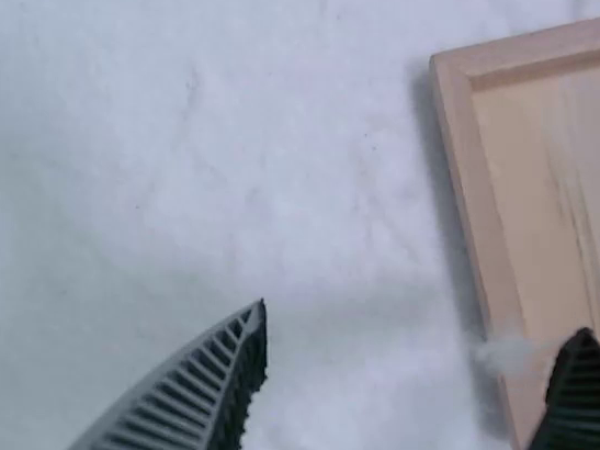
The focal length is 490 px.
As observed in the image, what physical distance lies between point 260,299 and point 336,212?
0.116 ft

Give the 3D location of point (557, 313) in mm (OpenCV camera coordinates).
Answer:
(73, 25, 141)

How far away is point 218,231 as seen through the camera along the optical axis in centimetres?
15.5

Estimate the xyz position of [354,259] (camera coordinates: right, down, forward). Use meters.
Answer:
(0.017, 0.010, 0.150)

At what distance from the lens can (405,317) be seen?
146mm

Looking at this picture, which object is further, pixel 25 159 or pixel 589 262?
pixel 25 159

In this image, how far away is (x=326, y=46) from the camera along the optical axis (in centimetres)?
15.7

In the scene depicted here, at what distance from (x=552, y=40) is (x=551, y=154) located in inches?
1.27

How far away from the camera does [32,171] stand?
0.165m

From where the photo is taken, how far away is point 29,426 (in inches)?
6.17

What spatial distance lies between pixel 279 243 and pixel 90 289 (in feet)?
0.207

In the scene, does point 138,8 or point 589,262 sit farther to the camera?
point 138,8

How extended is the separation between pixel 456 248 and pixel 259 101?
76mm

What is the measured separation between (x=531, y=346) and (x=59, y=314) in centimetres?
14.4

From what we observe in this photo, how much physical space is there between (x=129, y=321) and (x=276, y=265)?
50 mm

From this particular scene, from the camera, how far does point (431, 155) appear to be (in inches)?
5.90

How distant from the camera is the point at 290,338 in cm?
15.0

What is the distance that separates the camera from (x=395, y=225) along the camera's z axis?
0.149 metres

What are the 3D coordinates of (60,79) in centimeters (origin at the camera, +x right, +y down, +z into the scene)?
(-8.0, -4.9, 16.6)

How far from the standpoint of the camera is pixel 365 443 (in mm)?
144
